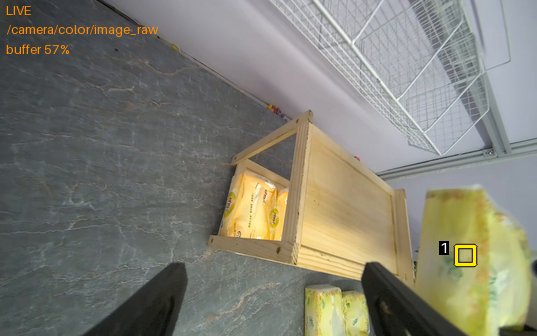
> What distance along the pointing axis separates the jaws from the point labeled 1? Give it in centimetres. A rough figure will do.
3
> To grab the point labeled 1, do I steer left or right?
right
